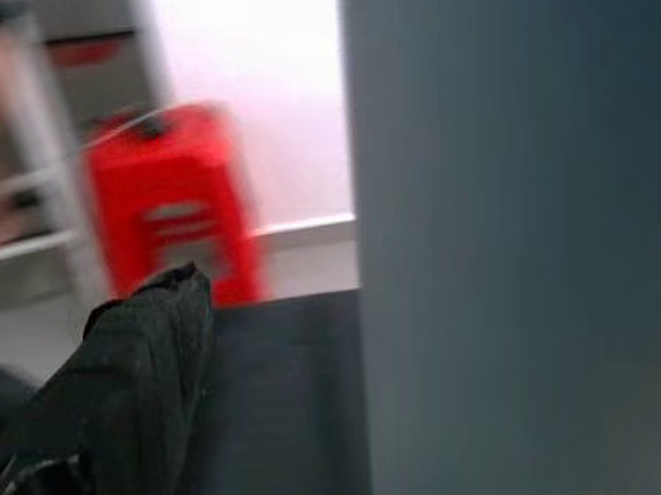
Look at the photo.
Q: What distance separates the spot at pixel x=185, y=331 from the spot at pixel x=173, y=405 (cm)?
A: 1.1 cm.
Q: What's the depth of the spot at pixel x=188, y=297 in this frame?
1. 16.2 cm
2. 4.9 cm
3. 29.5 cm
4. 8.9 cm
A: 4
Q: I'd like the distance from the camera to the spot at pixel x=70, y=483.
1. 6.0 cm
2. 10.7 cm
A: 1
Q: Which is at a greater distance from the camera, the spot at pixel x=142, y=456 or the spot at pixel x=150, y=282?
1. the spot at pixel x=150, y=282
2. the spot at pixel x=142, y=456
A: 1
